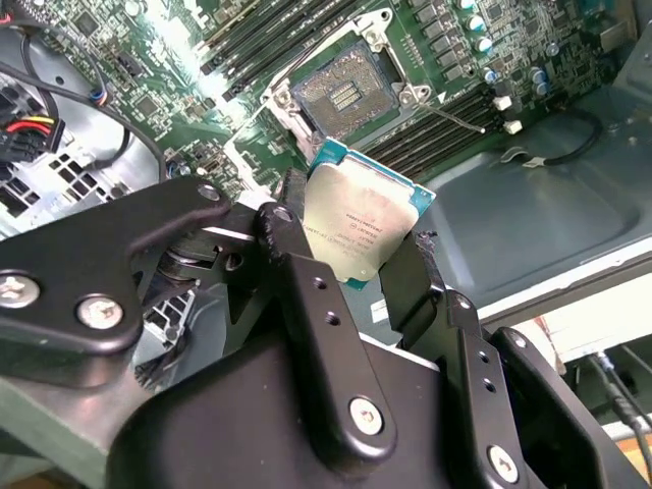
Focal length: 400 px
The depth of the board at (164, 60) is 26.8 centimeters.
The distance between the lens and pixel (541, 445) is 9.3 centimeters.
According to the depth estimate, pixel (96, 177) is 32.6 centimeters from the camera.
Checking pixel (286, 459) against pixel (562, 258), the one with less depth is pixel (286, 459).
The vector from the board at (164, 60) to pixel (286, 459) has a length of 28.0 centimeters.
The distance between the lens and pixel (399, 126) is 29.2 centimeters.
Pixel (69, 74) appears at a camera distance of 28.5 centimeters.
